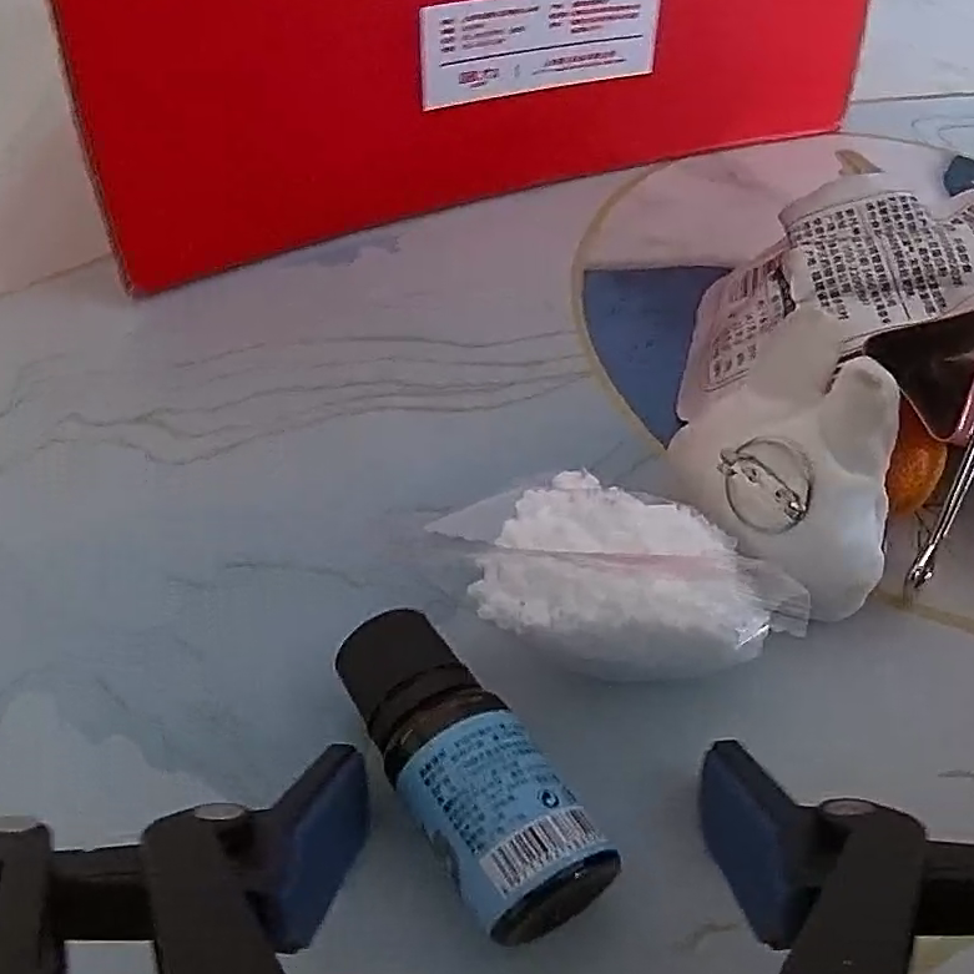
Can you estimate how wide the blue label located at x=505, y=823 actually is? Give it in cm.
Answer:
Approximately 2.3 cm.
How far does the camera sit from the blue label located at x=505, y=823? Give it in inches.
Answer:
The depth is 5.5 in.
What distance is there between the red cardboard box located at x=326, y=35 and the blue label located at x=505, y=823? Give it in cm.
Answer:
roughly 21.3 cm
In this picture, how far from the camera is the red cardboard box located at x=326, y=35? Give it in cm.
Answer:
That's 23.0 cm.
